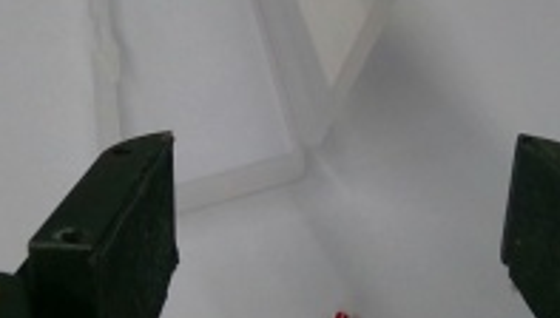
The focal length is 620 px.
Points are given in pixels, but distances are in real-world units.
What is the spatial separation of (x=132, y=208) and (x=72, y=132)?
0.190 m

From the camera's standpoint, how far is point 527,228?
0.096 meters

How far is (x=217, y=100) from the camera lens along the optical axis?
25.3 cm

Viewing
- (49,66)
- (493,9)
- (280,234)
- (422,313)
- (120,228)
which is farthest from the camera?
(49,66)

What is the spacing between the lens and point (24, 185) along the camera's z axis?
246 millimetres

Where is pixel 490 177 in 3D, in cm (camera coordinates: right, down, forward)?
(7.4, 0.6, 21.8)

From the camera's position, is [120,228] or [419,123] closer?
[120,228]

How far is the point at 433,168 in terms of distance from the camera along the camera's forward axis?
0.223 metres

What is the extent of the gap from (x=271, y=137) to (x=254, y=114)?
1.3 centimetres

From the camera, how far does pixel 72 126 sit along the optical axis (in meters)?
0.257

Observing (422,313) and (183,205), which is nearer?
(422,313)

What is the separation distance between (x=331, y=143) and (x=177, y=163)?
60 millimetres

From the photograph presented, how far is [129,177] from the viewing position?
0.086 metres

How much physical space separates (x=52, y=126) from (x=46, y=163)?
0.018m

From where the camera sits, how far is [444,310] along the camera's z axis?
0.645 ft

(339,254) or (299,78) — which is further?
(299,78)

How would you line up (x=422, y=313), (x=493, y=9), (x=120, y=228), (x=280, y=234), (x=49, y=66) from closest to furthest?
(x=120, y=228), (x=422, y=313), (x=280, y=234), (x=493, y=9), (x=49, y=66)

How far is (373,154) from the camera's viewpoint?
22.9cm

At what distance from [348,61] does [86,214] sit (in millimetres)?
121

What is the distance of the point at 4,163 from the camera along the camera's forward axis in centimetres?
25.3

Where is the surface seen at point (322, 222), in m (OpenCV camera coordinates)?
(0.015, 0.022, 0.218)

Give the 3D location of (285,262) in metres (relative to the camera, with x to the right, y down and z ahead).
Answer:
(0.002, 0.035, 0.213)

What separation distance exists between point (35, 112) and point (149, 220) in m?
0.200
